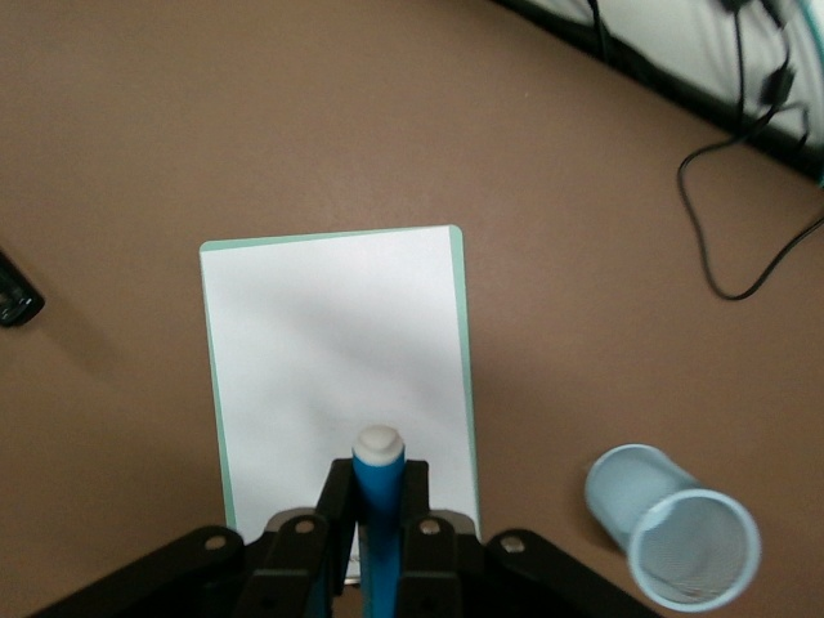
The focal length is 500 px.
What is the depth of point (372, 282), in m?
0.424
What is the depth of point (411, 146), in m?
0.419
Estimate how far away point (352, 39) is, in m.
0.412
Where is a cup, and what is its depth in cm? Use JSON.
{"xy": [690, 541], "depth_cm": 39.8}
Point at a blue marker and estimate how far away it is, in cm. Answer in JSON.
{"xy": [379, 462], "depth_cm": 14.1}
